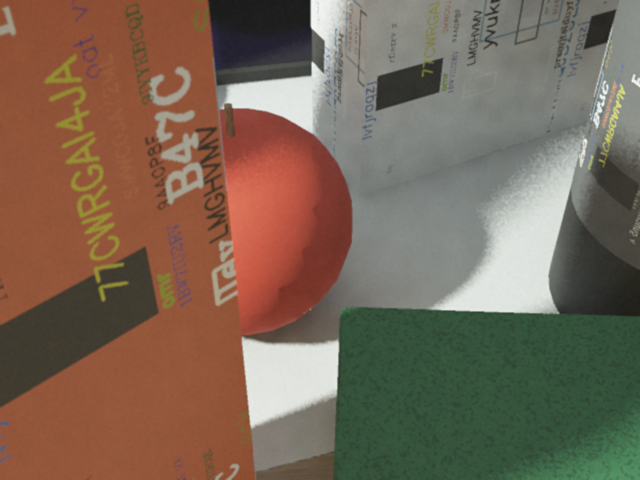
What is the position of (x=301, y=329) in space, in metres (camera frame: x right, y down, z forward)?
(-0.006, 0.030, 0.276)

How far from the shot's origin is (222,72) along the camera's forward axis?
380 mm

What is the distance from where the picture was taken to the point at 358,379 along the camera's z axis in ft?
0.70

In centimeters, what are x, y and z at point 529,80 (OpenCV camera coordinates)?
(8.3, -6.3, 32.9)

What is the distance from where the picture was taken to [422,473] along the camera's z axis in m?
0.19

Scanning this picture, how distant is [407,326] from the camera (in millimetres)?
227

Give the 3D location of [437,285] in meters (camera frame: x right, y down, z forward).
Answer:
(0.041, 0.016, 0.290)

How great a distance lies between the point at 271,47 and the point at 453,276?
0.16 metres

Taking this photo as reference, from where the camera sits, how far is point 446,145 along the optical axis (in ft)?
1.08

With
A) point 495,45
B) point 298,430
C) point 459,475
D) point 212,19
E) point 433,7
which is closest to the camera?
point 459,475

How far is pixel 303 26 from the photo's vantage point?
40.9 cm

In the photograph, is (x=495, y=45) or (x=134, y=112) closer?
(x=134, y=112)

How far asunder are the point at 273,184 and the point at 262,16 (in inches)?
8.20

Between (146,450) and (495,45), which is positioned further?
(495,45)

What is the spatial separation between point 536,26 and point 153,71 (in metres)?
0.23

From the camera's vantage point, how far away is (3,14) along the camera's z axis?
9.4 centimetres

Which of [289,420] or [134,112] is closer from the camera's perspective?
[134,112]

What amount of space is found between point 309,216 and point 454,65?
103mm

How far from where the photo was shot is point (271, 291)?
23.7 cm

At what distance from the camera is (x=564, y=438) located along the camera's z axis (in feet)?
0.66

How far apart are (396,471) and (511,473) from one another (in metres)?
0.03

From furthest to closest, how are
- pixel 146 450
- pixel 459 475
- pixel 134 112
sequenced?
pixel 459 475, pixel 146 450, pixel 134 112

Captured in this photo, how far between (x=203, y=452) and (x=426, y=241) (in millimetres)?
155
